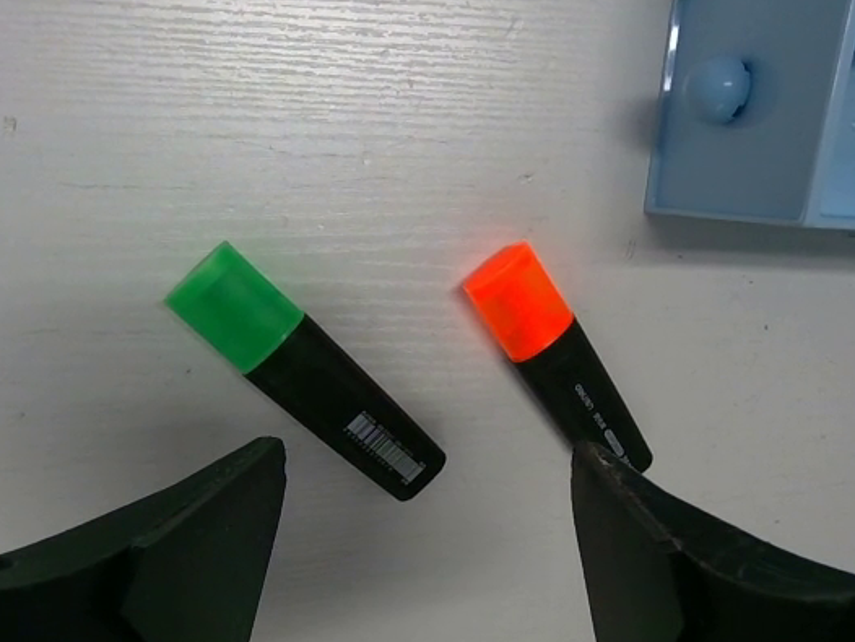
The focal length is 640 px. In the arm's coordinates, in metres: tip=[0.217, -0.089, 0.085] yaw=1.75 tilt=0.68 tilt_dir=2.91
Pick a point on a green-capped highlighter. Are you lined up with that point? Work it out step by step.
Green-capped highlighter: pixel (306, 373)
Going straight down, the gripper lands at: (371, 380)
Gap right in the image: about -0.021 m
Gap up in the image: about 0.005 m
Image right, in the arm's axes = (cos(yaw), sin(yaw)) = (cos(1.75), sin(1.75)) = (-0.178, 0.984)
Image up, in the arm's axes = (-sin(yaw), cos(yaw)) = (-0.984, -0.178)
Move = gap right * image right + gap up * image up = -0.021 * (-0.178, 0.984) + 0.005 * (-0.984, -0.178) = (-0.001, -0.022) m
Target = tip + move = (0.217, -0.089) + (-0.001, -0.022) = (0.216, -0.111) m
Length of the move = sqrt((-0.001)^2 + (-0.022)^2) = 0.022 m
Lined up (within 0.02 m)? 0.022 >= 0.02, so no
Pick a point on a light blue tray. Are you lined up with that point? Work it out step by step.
Light blue tray: pixel (737, 164)
Going straight down, the gripper lands at: (371, 380)
Gap right in the image: about 0.103 m
Gap up in the image: about 0.068 m
Image right, in the arm's axes = (cos(yaw), sin(yaw)) = (cos(1.75), sin(1.75)) = (-0.178, 0.984)
Image up, in the arm's axes = (-sin(yaw), cos(yaw)) = (-0.984, -0.178)
Move = gap right * image right + gap up * image up = 0.103 * (-0.178, 0.984) + 0.068 * (-0.984, -0.178) = (-0.085, 0.089) m
Target = tip + move = (0.217, -0.089) + (-0.085, 0.089) = (0.132, 0.000) m
Length of the move = sqrt((-0.085)^2 + 0.089^2) = 0.123 m
Lined up (within 0.02 m)? 0.123 >= 0.02, so no
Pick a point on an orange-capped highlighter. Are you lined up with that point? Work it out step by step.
Orange-capped highlighter: pixel (558, 368)
Going straight down, the gripper lands at: (371, 380)
Gap right in the image: about 0.063 m
Gap up in the image: about 0.001 m
Image right, in the arm's axes = (cos(yaw), sin(yaw)) = (cos(1.75), sin(1.75)) = (-0.178, 0.984)
Image up, in the arm's axes = (-sin(yaw), cos(yaw)) = (-0.984, -0.178)
Move = gap right * image right + gap up * image up = 0.063 * (-0.178, 0.984) + 0.001 * (-0.984, -0.178) = (-0.012, 0.062) m
Target = tip + move = (0.217, -0.089) + (-0.012, 0.062) = (0.205, -0.027) m
Length of the move = sqrt((-0.012)^2 + 0.062^2) = 0.063 m
Lined up (within 0.02 m)? 0.063 >= 0.02, so no
